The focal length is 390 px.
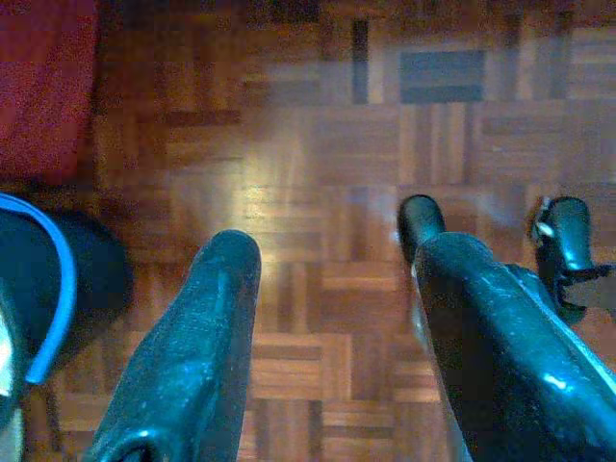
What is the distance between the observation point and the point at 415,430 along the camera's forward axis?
2.383 ft

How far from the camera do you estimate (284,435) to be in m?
0.757

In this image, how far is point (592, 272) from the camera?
590 millimetres

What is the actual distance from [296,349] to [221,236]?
660 millimetres

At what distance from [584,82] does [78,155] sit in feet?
2.849

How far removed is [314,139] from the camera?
65.8 cm

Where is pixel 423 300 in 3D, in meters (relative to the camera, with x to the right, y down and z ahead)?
(0.030, 0.018, 0.102)

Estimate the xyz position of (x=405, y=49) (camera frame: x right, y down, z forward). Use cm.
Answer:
(15.3, -29.4, 62.1)

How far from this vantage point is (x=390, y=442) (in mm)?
736

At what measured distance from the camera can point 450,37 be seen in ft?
2.008

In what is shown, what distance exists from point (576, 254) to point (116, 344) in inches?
33.26

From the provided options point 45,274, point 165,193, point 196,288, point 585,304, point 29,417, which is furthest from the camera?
point 29,417

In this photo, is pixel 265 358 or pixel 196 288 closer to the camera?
pixel 196 288

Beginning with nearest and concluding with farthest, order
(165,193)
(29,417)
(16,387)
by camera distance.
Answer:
1. (16,387)
2. (165,193)
3. (29,417)

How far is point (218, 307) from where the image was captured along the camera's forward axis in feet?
0.216

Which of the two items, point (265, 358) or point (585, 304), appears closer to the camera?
point (585, 304)

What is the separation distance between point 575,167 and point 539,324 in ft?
2.282

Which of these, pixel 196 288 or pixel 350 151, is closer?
pixel 196 288

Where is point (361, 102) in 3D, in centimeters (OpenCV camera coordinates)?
(8.4, -21.4, 64.1)

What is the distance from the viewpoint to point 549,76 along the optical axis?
60.8cm

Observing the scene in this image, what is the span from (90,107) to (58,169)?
13.0 centimetres

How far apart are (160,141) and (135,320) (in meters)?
0.349

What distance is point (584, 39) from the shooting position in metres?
0.598
